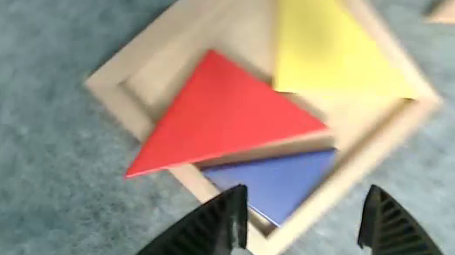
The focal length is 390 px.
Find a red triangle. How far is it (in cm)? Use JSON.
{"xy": [225, 113], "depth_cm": 17.5}
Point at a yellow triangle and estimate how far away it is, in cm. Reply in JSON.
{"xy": [327, 55], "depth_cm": 18.4}
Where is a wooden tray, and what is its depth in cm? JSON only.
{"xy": [225, 15], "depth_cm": 18.2}
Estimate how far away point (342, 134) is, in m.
0.199
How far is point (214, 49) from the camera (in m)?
0.184
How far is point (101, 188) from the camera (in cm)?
18.5
